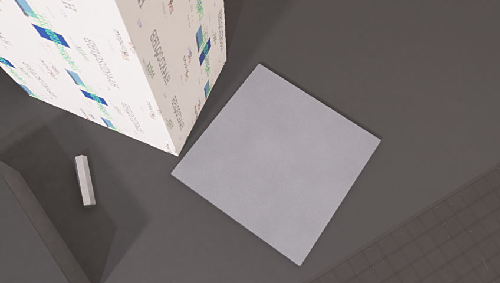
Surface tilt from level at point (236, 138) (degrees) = 0°
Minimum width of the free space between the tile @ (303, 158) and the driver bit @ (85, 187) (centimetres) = 5 cm
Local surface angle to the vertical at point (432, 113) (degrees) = 90°
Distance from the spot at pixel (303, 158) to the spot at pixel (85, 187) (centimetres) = 13 cm
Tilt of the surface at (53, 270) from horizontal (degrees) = 0°
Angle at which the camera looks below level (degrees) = 70°
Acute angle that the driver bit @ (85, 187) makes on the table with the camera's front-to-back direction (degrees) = 21°
